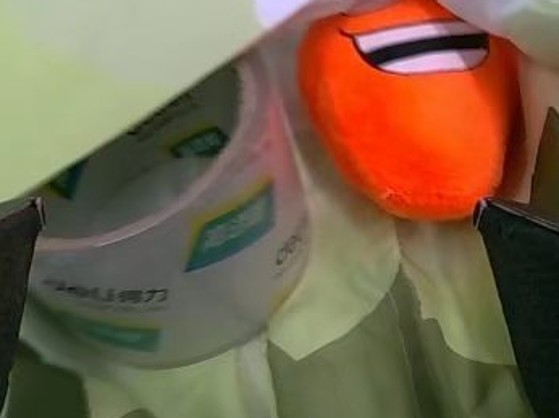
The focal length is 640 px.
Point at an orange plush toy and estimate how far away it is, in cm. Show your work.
Position in the image: (412, 105)
Edge pixels: (310, 116), (520, 98)
Apparent span = sqrt((520 - 310)^2 + (116 - 98)^2) = 211 px
True span ≈ 4.8 cm
Distance = focal length * true span / apparent span = 640 * 4.8 / 211 = 14.6 cm
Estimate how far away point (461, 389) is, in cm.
13.1
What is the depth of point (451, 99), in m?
0.140
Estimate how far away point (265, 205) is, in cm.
13.6
